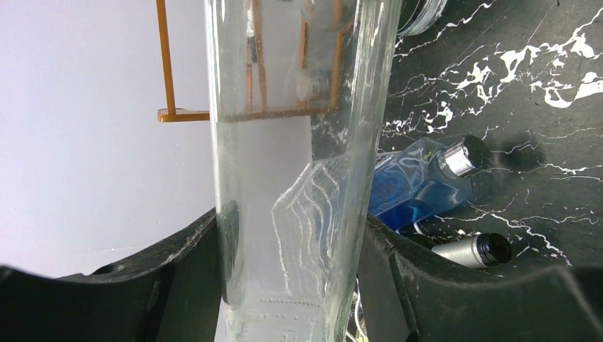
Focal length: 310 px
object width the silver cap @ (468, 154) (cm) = 3.7
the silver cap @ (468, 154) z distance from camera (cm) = 26.7
